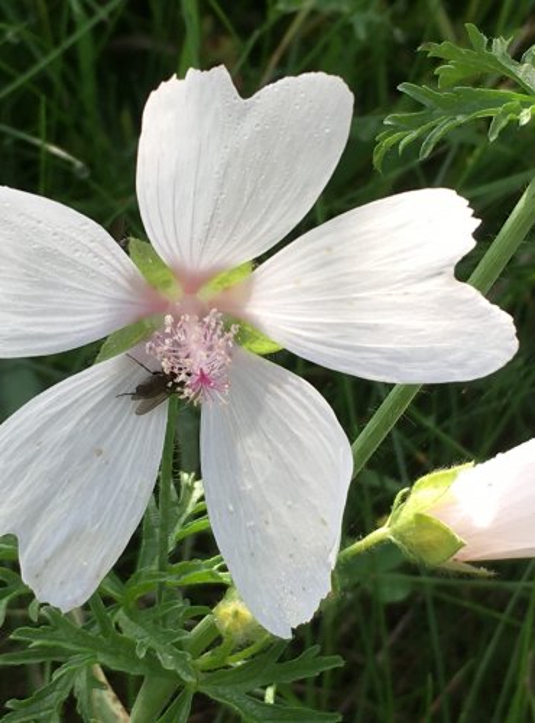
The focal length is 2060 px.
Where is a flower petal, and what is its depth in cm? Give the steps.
Position in the image: (276, 490)
Edge pixels: (259, 357), (288, 635)
Size in the image = sqrt((288 - 259)**2 + (635 - 357)**2) = 280 px
Real size ~ 2.6 cm
Distance = focal length * real size / size in the image = 2060 * 2.6 / 280 = 19.1 cm
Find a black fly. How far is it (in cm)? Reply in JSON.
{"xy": [151, 389], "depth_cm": 19.6}
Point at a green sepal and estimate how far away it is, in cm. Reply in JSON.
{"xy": [424, 524], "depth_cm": 20.0}
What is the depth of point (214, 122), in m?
0.181
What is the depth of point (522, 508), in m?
0.197
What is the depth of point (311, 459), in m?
0.192
